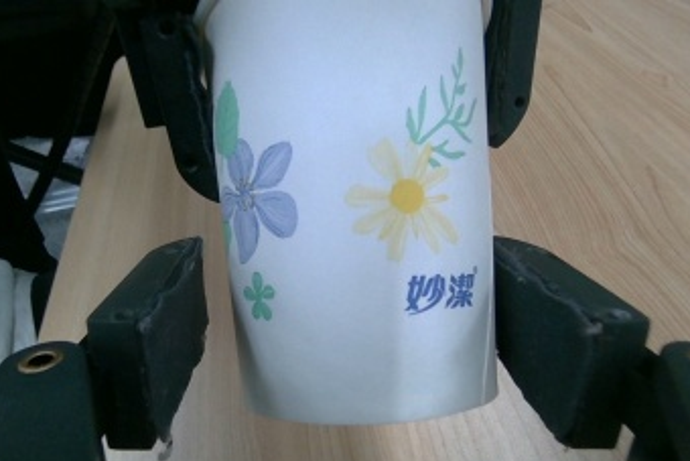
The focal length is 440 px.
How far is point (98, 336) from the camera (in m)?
0.066
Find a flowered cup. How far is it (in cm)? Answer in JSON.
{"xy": [348, 76], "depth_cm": 7.6}
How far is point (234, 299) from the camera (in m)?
0.089
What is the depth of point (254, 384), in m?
0.088
